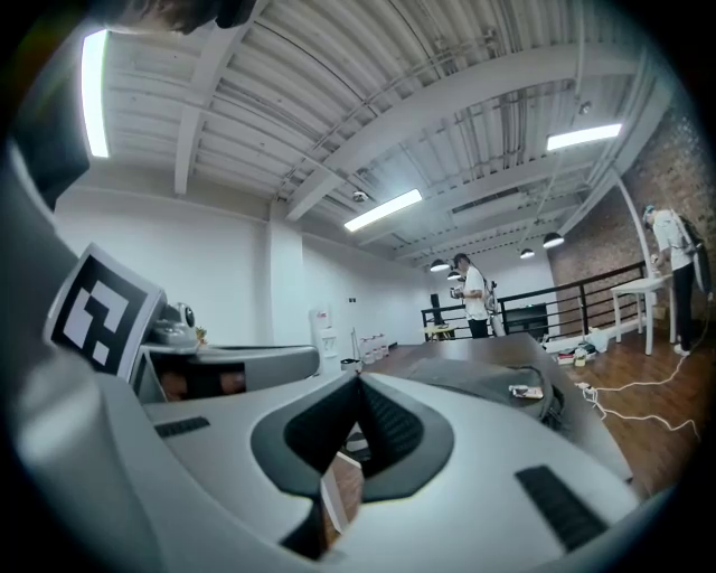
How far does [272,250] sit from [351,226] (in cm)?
122.0

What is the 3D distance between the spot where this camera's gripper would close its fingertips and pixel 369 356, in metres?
3.512

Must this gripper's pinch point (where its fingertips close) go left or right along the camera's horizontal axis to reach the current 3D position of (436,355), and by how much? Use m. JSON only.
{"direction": "right", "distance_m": 0.508}

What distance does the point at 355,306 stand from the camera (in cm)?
357.4

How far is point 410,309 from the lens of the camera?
5340 millimetres

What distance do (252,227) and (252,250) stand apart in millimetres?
358

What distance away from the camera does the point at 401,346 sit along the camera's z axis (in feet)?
15.107

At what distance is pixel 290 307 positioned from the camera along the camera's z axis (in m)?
2.297

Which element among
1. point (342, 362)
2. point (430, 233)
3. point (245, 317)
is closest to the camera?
point (245, 317)

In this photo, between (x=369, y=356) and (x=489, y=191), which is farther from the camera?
(x=369, y=356)

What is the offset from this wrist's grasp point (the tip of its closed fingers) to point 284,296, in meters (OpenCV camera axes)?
(-1.024, 0.122, 2.149)

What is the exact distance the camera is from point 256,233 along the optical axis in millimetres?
2270

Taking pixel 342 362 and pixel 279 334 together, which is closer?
pixel 279 334

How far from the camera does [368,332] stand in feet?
12.229

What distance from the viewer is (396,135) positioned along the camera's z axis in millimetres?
1273

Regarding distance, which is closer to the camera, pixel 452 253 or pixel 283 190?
pixel 283 190

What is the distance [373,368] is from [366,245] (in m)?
2.876

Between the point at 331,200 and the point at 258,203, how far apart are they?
116.8cm

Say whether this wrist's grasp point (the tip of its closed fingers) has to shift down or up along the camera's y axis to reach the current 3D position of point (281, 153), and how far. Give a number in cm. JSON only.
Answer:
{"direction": "up", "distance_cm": 161.0}

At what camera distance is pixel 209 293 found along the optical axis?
170.3 cm

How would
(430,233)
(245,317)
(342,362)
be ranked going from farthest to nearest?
1. (430,233)
2. (342,362)
3. (245,317)

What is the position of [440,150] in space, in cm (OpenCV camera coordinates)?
(110.5, -178.6, 177.1)

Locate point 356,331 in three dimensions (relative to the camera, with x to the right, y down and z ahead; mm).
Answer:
(-32, 1014, 3445)

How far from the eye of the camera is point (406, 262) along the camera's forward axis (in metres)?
5.795

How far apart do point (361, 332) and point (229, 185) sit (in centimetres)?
356.7

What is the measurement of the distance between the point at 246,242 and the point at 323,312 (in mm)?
1585

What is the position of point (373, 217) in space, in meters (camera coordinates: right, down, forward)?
(0.217, -0.936, 2.285)
